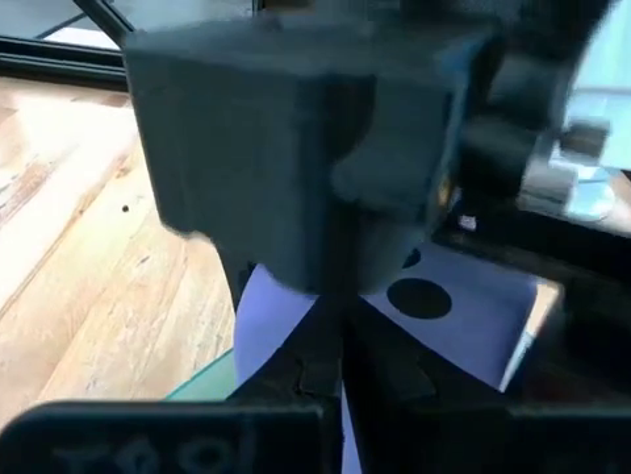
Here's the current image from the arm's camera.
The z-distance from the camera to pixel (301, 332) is 3.2 inches.
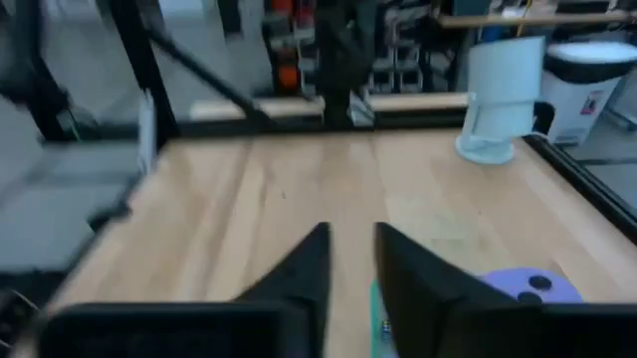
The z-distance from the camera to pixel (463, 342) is 2.1 inches.
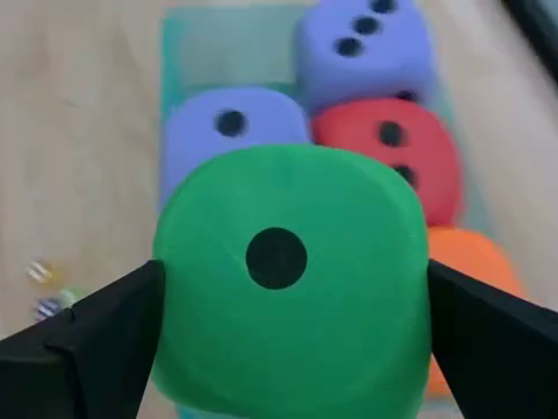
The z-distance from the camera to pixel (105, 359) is 2.7 inches.
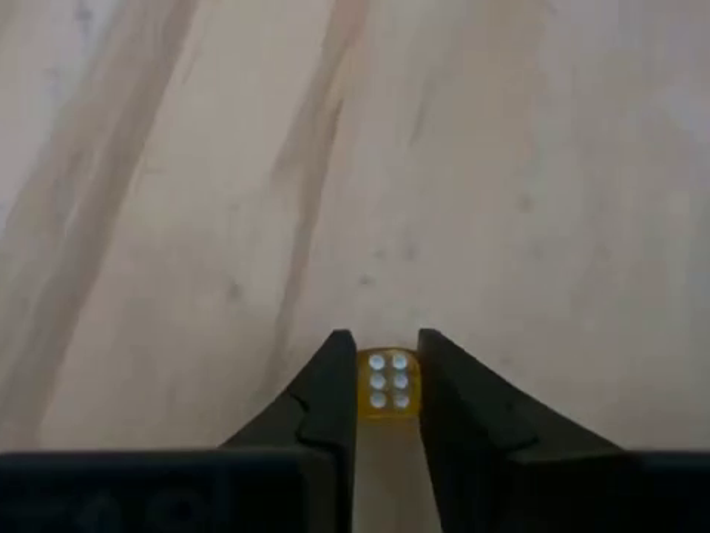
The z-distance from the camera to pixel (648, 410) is 4.7 inches.
